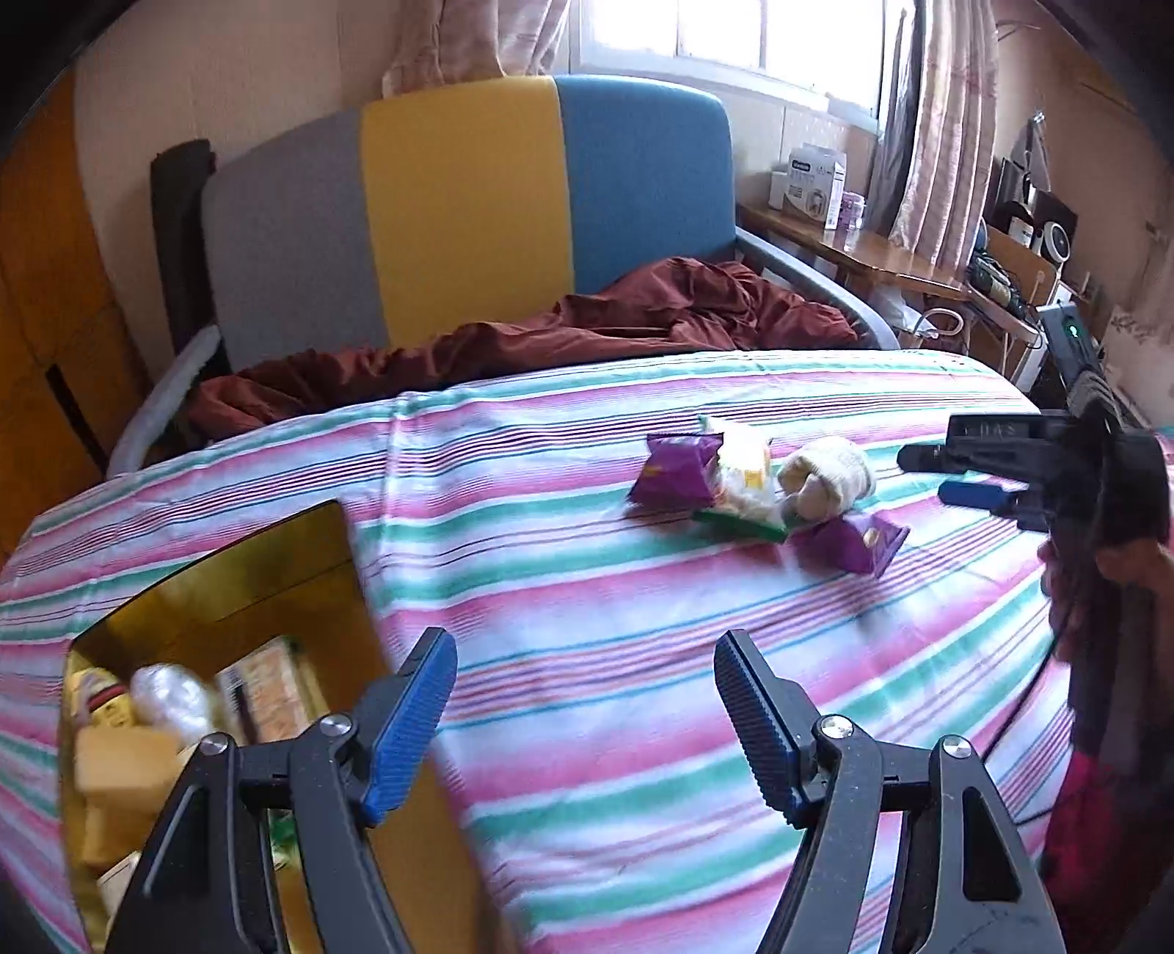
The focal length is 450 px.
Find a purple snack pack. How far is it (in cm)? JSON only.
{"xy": [674, 478], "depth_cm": 27.0}
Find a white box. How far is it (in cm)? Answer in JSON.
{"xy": [817, 170], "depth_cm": 79.9}
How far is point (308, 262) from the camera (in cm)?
63.6
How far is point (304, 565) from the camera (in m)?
0.233
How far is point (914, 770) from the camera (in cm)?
5.8
